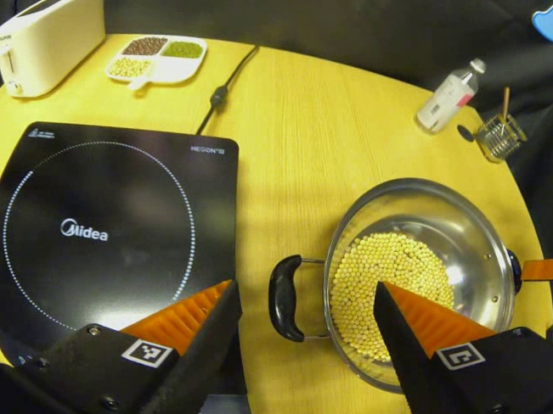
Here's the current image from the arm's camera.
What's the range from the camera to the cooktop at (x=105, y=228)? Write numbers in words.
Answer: Nineteen centimetres
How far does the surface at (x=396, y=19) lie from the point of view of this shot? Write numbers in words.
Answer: Thirty-four centimetres
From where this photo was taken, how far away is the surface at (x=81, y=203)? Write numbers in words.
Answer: Nineteen centimetres
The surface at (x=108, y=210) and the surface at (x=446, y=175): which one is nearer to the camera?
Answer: The surface at (x=108, y=210)
